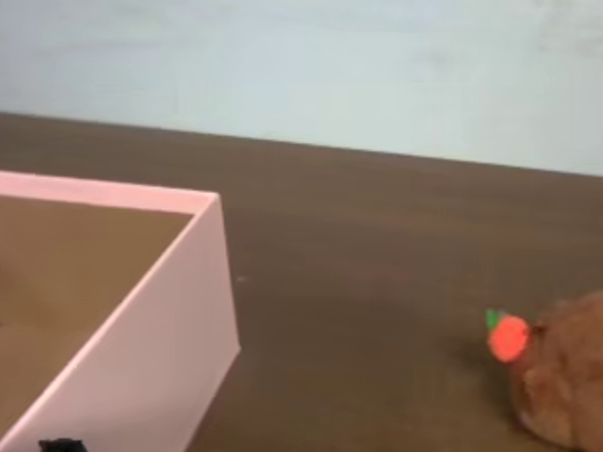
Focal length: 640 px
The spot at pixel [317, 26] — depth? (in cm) Maybe 60.9 centimeters.
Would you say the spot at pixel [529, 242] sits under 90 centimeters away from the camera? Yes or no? Yes
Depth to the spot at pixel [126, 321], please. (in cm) I'd estimate 25.4 centimeters.
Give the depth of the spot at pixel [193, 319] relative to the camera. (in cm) Somewhere near 31.8 centimeters.
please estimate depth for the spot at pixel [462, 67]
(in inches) I'd say 23.0 inches.
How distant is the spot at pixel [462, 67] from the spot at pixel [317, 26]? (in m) About 0.142 meters.
